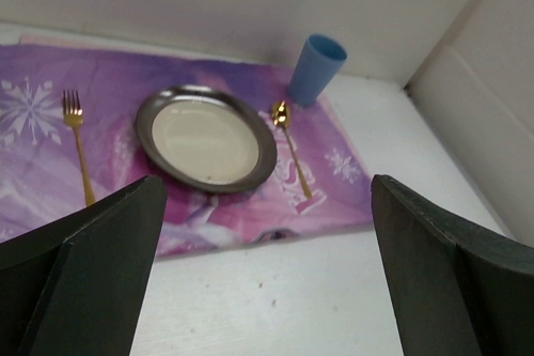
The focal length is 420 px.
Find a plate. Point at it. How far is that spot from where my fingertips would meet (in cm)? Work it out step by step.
Where the fingertips would meet: at (265, 183), depth: about 14.9 cm
Plate: at (206, 137), depth: about 66.1 cm
Ahead = object depth - fingertip depth = 66.1 - 14.9 = 51.2 cm
Right of the fingertips: about -11.3 cm
Down from the fingertips: about -1.7 cm
Straight-line distance = sqrt(ahead^2 + right^2 + down^2) = sqrt(51.2^2 + (-11.3)^2 + (-1.7)^2) = 52.5 cm
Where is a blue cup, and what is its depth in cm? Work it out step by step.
Position in the image: (323, 57)
Edges: (291, 97), (333, 39)
Span in pixels = sqrt((333 - 291)^2 + (97 - 39)^2) = 72 px
True span: about 13.9 cm
Distance = focal length * true span / span in pixels = 420 * 13.9 / 72 = 81.1 cm
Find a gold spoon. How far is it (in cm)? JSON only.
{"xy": [280, 109], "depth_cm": 78.0}
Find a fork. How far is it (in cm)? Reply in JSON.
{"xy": [73, 115], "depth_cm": 58.4}
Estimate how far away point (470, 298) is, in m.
0.073
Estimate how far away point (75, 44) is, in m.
0.692
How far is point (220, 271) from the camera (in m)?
0.525
